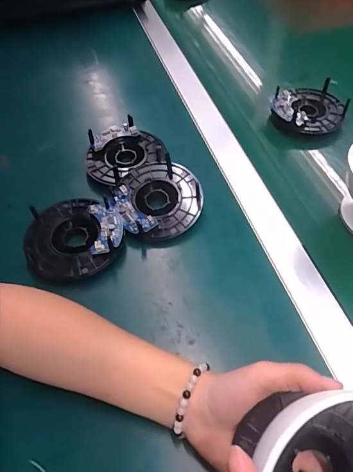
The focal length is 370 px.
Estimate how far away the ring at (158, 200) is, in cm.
43.0
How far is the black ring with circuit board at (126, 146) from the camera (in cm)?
47.3
